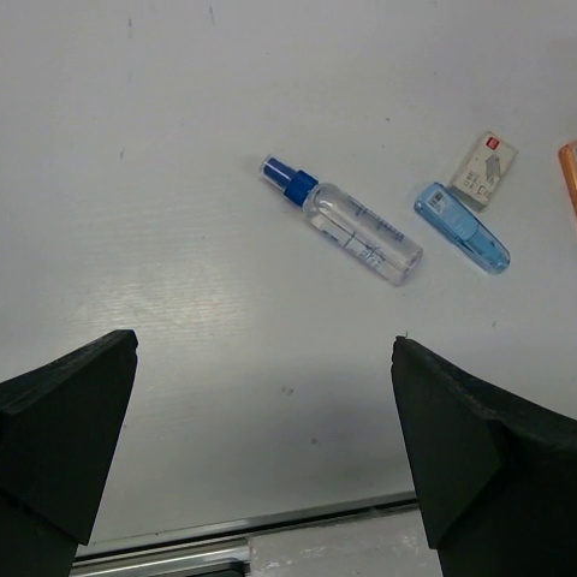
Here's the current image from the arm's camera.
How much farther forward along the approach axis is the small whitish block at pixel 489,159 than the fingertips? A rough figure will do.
22 cm forward.
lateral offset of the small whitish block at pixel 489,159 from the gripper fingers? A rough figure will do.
Approximately 16 cm right.
